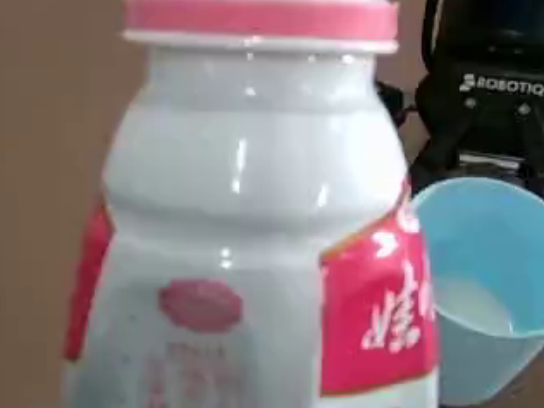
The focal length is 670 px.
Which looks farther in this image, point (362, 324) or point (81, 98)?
point (81, 98)

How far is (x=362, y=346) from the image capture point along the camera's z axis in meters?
0.089

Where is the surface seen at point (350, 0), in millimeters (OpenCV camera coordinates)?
(10, -27, 86)

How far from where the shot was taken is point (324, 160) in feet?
0.282

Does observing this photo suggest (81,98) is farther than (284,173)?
Yes

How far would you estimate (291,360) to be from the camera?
8.5 cm

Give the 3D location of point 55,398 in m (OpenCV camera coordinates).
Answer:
(-0.094, 0.084, 0.303)

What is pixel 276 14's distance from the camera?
8.3cm

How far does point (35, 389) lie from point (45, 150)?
0.149 meters

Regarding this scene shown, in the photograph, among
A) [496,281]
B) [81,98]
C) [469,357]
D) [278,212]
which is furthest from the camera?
[81,98]

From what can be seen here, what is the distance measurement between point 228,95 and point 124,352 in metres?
0.036

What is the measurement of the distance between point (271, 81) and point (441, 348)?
19.4cm

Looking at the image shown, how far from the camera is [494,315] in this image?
0.996ft

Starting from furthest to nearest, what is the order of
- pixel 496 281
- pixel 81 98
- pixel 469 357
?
pixel 81 98
pixel 496 281
pixel 469 357

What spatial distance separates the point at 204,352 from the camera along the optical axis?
0.283 feet

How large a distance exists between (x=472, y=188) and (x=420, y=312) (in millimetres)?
194

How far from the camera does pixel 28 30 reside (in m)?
0.473

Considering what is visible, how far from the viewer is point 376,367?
9.1 cm

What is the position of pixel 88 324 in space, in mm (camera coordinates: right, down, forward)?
(-24, 16, 92)

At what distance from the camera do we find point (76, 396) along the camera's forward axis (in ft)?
0.315

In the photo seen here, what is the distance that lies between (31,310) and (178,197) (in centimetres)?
26.9

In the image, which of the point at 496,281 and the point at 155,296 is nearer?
the point at 155,296

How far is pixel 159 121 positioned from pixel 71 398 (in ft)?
0.135
